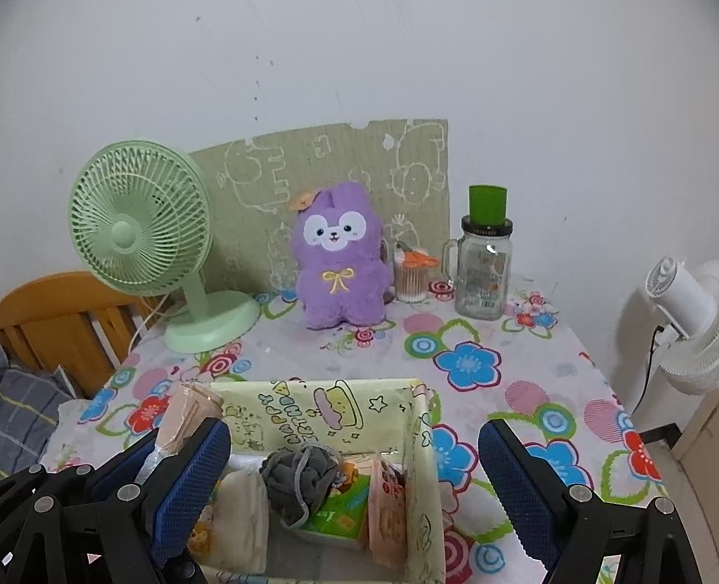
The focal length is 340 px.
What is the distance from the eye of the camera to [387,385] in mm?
233

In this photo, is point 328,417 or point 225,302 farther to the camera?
point 225,302

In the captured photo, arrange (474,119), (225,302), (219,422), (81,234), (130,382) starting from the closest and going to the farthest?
(219,422)
(81,234)
(130,382)
(474,119)
(225,302)

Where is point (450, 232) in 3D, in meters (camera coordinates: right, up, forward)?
(0.156, 0.104, 0.559)

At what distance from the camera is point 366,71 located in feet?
1.458

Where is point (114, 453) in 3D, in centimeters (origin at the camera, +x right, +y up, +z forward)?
(-28.9, -18.1, 28.2)

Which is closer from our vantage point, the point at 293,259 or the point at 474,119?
the point at 474,119

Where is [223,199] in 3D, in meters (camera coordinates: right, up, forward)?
(-0.237, 0.168, 0.544)

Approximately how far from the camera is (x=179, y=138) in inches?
19.25

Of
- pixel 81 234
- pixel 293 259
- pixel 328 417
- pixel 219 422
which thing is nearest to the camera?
pixel 219 422

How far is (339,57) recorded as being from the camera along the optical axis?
0.433m

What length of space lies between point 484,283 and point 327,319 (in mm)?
224

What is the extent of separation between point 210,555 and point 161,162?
0.380m

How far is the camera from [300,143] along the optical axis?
1.646ft

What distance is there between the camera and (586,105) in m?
0.427

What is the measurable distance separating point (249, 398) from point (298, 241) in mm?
295

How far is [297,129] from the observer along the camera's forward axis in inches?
19.34

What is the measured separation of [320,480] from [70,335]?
873 millimetres

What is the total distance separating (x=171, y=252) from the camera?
362mm

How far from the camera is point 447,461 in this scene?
26.6 cm

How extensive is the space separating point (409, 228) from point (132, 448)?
519mm

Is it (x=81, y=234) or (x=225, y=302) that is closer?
(x=81, y=234)

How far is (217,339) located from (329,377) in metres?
0.198
